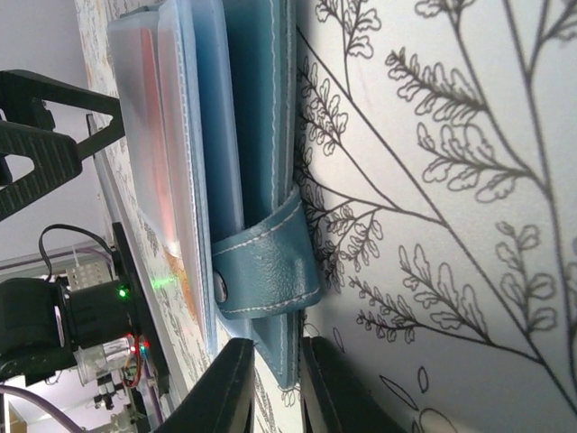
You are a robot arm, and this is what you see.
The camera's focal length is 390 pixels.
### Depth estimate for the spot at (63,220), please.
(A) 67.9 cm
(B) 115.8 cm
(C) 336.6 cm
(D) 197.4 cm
(A) 67.9 cm

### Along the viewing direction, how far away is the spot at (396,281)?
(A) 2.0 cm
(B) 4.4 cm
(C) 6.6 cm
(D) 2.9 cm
(C) 6.6 cm

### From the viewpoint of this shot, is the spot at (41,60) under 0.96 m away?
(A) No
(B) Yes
(B) Yes

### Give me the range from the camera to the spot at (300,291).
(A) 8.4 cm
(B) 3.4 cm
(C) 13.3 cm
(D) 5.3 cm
(A) 8.4 cm

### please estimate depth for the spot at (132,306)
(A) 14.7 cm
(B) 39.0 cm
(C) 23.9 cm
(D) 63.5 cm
(B) 39.0 cm

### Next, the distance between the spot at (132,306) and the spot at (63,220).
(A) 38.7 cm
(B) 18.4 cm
(A) 38.7 cm

